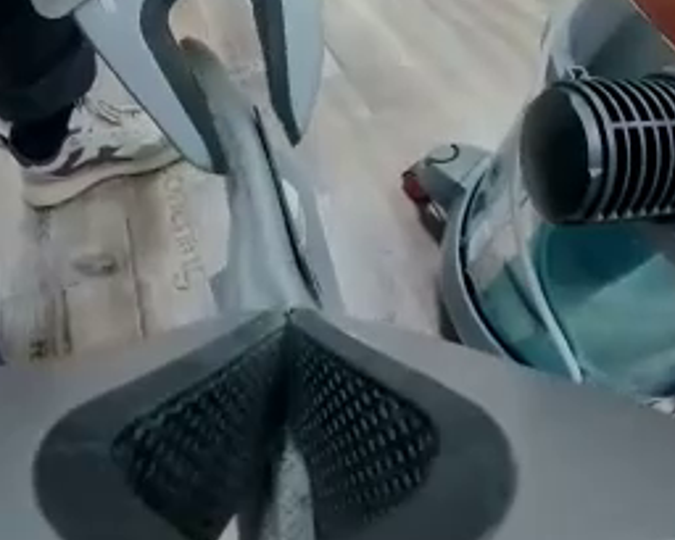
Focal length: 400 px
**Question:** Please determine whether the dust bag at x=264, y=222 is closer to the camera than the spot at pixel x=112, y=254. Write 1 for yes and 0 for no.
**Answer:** 1

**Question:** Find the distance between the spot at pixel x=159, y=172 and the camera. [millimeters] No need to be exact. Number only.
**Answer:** 527

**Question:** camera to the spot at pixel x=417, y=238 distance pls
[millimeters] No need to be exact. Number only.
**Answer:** 520

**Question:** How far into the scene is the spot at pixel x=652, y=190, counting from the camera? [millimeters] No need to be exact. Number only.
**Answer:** 117

